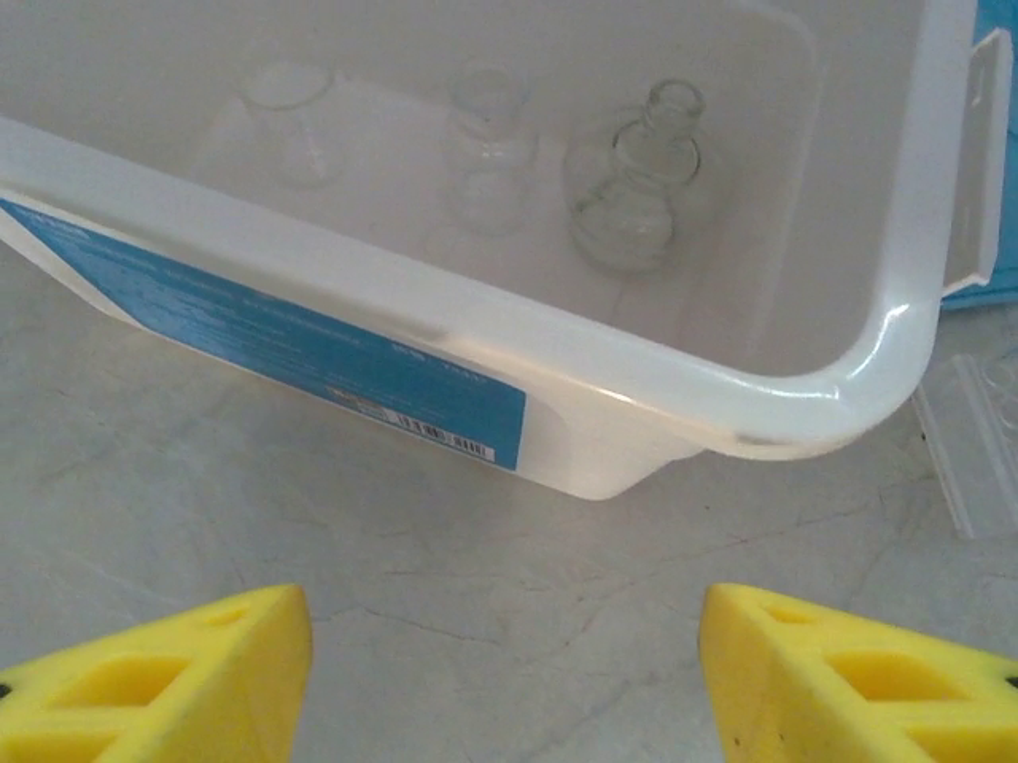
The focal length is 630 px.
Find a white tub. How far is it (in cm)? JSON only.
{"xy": [613, 356], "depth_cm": 11.2}
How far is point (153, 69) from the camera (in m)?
0.297
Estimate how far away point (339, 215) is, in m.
0.332
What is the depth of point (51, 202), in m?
0.129
